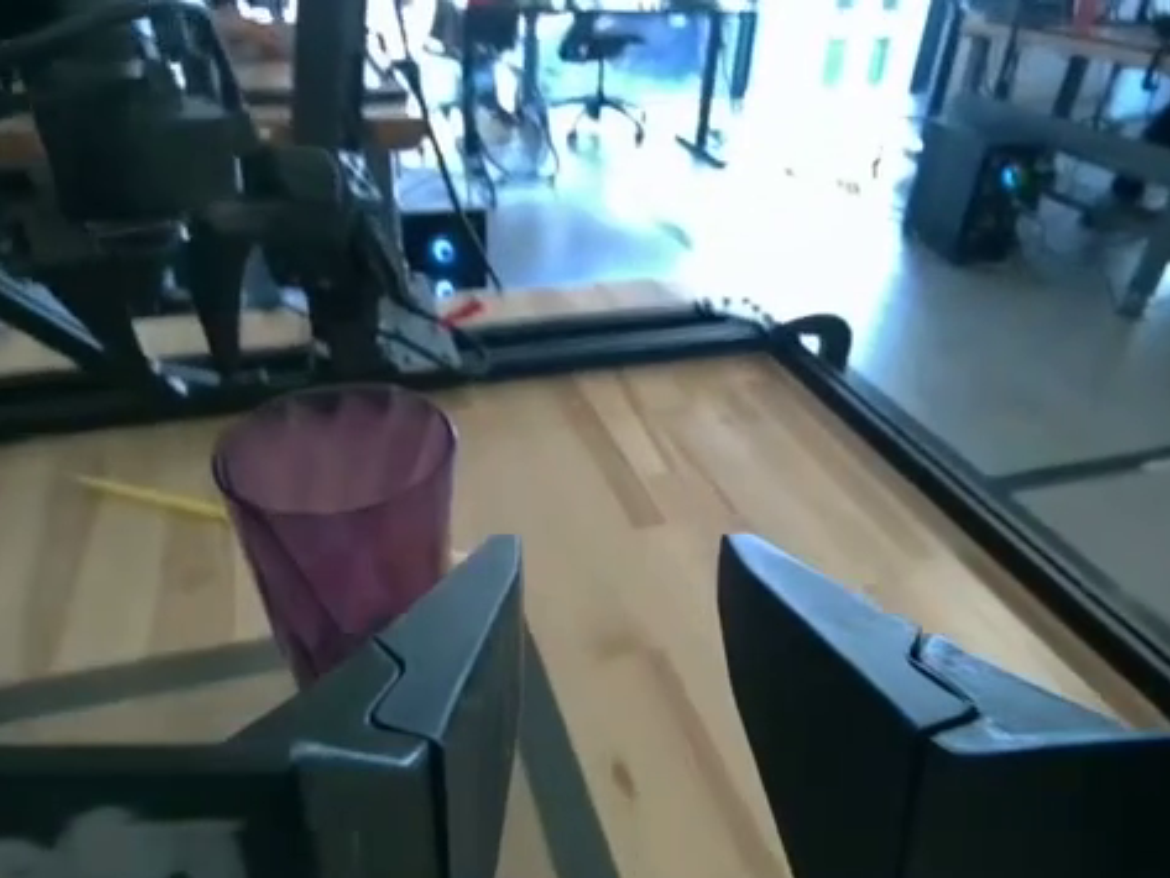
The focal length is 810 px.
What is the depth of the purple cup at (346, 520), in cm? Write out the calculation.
Real size ≈ 7.9 cm
Endpoints: (247, 559), (450, 481)
Size in pixels = √((450 - 247)² + (559 - 481)²) = 217 px
Depth = focal length × real size / size in pixels = 810 × 7.9 / 217 = 29.5 cm
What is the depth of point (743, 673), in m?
0.096
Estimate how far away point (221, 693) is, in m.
0.395
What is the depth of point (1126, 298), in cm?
282.0
